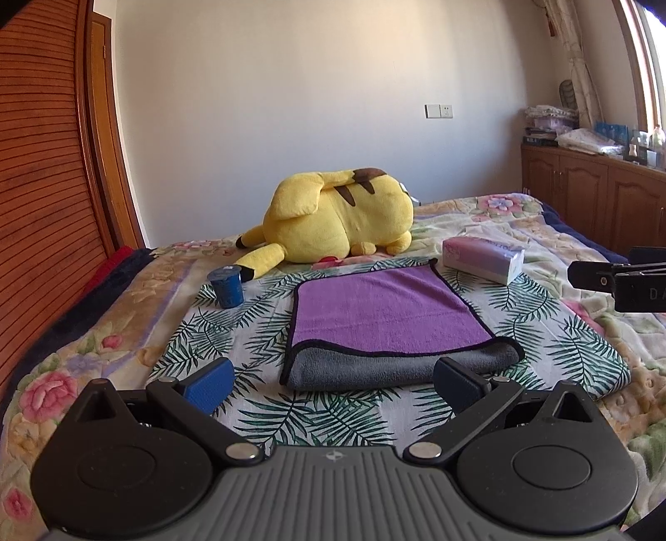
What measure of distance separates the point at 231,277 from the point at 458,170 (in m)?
1.609

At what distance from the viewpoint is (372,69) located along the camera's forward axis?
1.394 metres

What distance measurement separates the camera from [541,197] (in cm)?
150.7

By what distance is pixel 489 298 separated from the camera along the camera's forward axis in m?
0.481

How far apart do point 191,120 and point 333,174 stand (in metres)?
1.280

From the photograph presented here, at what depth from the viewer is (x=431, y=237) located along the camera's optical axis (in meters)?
0.806

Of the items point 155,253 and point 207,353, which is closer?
point 207,353

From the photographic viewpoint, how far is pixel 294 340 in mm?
434

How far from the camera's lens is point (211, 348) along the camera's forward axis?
1.468ft

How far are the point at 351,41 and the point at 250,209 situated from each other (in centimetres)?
115.6

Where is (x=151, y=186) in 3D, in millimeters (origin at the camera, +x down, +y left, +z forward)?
(-626, 1135, 1588)

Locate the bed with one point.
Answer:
(602, 324)

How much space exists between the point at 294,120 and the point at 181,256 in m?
1.080

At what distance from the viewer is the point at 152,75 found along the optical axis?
1.264 m

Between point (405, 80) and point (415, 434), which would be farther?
point (405, 80)

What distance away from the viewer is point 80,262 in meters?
0.624

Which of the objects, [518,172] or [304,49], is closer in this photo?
[304,49]

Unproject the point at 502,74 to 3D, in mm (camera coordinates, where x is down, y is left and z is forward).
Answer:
(-1329, -1029, 1371)
